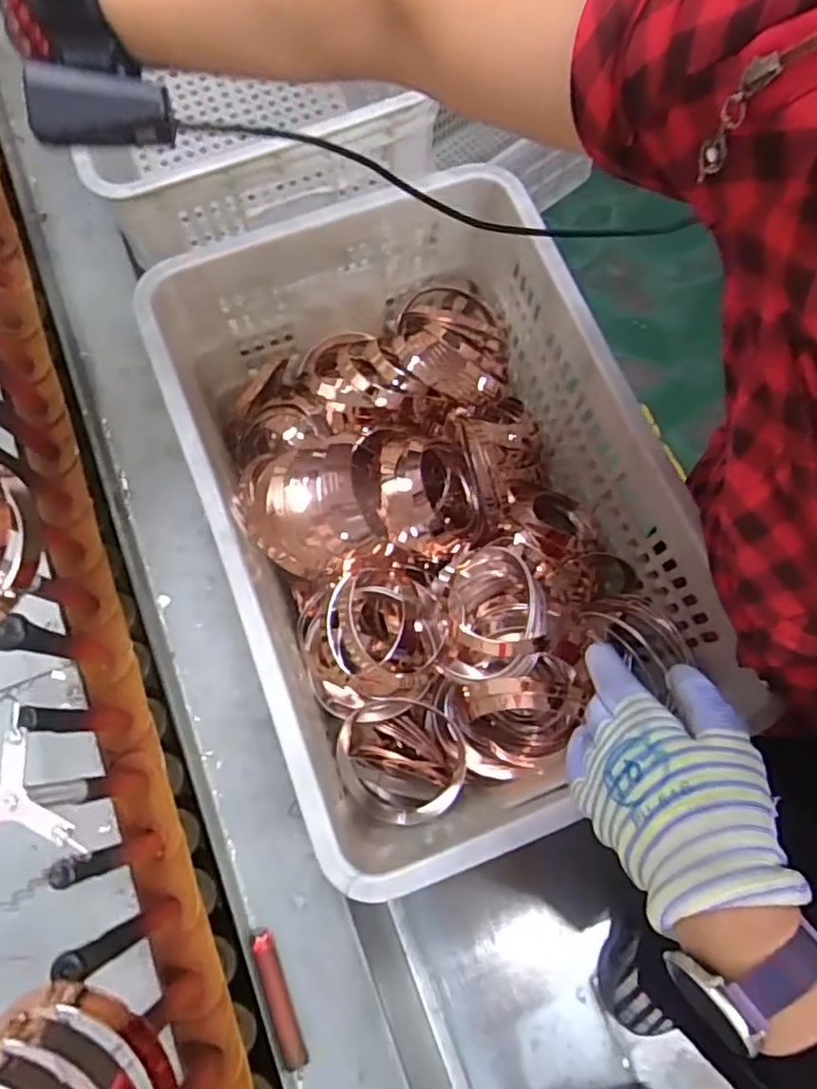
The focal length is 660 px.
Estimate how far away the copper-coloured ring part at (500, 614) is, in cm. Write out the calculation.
Edges: (490, 544), (490, 679)
Real size ≈ 11.8 cm
Size in the image = 679 − 544 = 135 px
Distance from the camera = focal length × real size / size in the image = 660 × 11.8 / 135 = 57.7 cm
